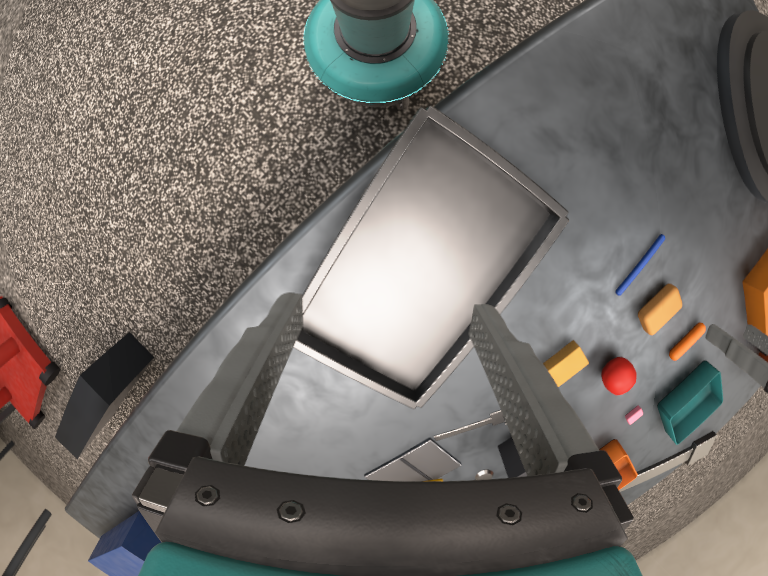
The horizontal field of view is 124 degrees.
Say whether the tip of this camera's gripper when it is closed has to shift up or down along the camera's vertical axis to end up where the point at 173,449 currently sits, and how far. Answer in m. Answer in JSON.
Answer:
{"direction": "down", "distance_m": 0.024}

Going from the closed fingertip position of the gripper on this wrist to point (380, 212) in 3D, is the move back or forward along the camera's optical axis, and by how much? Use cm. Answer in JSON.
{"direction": "forward", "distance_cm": 19.0}

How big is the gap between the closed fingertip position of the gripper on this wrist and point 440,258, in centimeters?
22.0

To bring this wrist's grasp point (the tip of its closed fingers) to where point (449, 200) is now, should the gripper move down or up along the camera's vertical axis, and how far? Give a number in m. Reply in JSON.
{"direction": "up", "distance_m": 0.103}

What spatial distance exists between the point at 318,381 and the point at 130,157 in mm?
1333

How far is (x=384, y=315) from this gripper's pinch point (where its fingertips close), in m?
0.232

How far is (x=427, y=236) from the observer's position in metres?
0.367

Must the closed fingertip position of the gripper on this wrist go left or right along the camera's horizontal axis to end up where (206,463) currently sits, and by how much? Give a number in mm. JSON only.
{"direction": "left", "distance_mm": 35}

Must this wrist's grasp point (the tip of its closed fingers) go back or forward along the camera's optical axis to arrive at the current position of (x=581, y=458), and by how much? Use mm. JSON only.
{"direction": "back", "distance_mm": 97}

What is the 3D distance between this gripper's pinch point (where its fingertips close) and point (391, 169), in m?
0.194

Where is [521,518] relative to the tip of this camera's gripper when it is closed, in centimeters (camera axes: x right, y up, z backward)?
(2.2, -2.7, 11.9)

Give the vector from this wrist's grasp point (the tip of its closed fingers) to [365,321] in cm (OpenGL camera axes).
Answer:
(-2.3, -2.5, -23.4)

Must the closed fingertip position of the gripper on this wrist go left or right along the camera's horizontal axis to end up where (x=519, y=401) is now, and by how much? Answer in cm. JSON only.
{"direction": "right", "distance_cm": 4.1}

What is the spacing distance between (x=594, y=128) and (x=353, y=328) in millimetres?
383

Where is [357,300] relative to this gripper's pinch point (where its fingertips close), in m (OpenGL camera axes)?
(-0.031, -0.001, -0.225)

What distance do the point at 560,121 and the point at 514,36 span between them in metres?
0.988

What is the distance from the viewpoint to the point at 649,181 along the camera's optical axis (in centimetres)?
37.0

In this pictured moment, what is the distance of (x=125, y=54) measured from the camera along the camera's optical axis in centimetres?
96.3

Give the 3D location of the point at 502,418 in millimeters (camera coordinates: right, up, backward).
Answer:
(182, -200, -498)

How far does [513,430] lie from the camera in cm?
10.3
